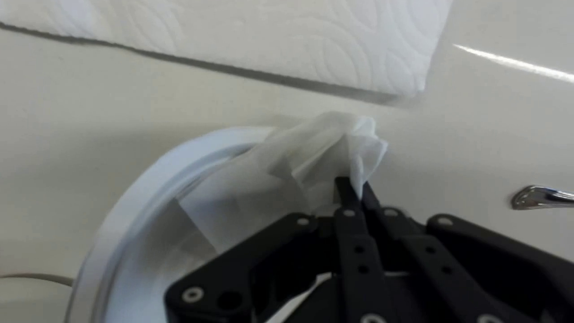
[request] Is the crumpled white paper towel seen at (314, 150) more remote from the camera than the metal utensil handle seen at (542, 198)? Yes or no?
[reply] No
[request] Okay, pixel (169, 104) versus pixel (510, 176): which one's closer to the camera?
[reply] Pixel (169, 104).
[request] Camera-to-pixel (41, 91) range? [centimetres]
[reply] Pixel (41, 91) sits about 14.8 centimetres away.
[request] I'm wondering how far the metal utensil handle seen at (542, 198) is from the crumpled white paper towel seen at (314, 150). [centimetres]
[reply] I get 17.0 centimetres.
